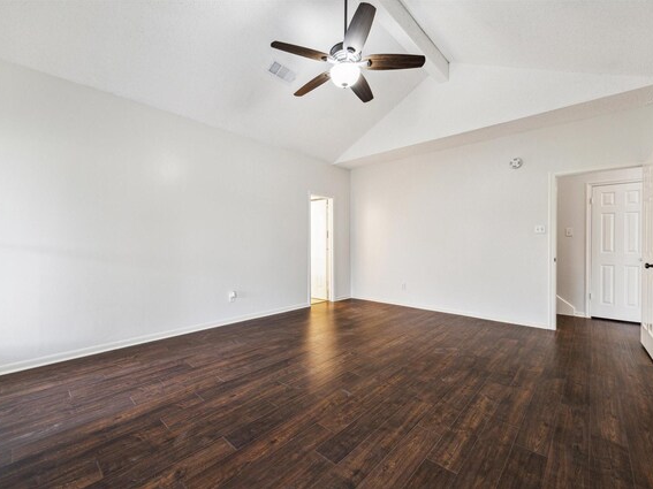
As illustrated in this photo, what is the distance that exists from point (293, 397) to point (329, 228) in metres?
4.01

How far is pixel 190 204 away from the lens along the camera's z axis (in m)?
3.76

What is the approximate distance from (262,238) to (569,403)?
393cm

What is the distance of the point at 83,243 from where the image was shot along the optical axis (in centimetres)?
289

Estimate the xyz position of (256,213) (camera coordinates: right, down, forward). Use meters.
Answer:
(-1.13, -0.49, 4.52)

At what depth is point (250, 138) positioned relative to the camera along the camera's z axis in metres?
4.44

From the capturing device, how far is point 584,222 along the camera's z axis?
4.70 metres

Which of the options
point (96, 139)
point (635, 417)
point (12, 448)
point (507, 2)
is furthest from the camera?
point (96, 139)

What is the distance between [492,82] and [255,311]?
4619 millimetres

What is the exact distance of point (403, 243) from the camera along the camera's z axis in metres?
5.44

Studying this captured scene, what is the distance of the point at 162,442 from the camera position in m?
1.68

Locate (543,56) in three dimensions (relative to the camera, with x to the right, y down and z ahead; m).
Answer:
(2.32, -2.03, 3.21)

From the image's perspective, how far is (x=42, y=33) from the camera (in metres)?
2.40

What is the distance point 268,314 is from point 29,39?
4.06 m

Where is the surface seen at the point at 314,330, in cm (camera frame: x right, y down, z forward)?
(-17, 117, 388)

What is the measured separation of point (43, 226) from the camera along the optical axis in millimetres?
2669

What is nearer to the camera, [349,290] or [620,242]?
[620,242]

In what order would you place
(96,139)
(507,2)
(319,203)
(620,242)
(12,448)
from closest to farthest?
(12,448)
(507,2)
(96,139)
(620,242)
(319,203)

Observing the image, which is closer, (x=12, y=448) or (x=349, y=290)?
(x=12, y=448)

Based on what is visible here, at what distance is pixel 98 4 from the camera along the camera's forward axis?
2.30 m

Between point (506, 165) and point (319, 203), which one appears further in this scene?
point (319, 203)

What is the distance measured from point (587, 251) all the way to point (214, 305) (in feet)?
18.8

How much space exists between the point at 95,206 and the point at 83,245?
43 centimetres
